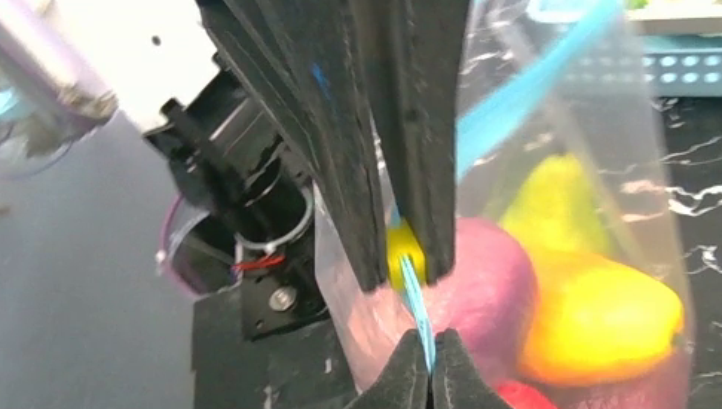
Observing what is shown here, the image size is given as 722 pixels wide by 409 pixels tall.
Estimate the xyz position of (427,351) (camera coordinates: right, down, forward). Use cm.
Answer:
(1.3, 2.9, 12.6)

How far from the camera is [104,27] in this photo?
0.385m

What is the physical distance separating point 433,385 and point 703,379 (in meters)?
0.289

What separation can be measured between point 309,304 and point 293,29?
371mm

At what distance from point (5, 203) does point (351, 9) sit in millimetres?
699

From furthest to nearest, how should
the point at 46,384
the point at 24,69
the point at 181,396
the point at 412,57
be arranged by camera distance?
1. the point at 24,69
2. the point at 46,384
3. the point at 181,396
4. the point at 412,57

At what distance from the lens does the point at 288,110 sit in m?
0.151

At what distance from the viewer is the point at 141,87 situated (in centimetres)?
39.9

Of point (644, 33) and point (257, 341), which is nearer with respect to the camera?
point (644, 33)

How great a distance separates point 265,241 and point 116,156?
0.939ft

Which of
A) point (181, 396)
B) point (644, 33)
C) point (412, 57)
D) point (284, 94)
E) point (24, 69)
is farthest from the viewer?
point (24, 69)

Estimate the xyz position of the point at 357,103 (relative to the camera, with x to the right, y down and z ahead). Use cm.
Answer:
(0.0, -1.8, 11.7)

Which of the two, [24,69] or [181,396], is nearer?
[181,396]

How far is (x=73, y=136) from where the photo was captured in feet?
2.505

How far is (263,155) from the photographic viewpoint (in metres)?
0.440

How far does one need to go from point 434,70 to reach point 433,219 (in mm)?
29

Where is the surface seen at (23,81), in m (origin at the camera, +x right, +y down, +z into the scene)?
(-0.347, -0.126, 0.725)

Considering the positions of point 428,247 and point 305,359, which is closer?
point 428,247

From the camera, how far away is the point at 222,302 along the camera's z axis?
50.6cm

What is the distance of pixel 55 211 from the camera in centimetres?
67.3

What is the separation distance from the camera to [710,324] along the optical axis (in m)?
0.346

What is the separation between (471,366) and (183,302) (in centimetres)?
43.7

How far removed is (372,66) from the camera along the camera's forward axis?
0.417 feet
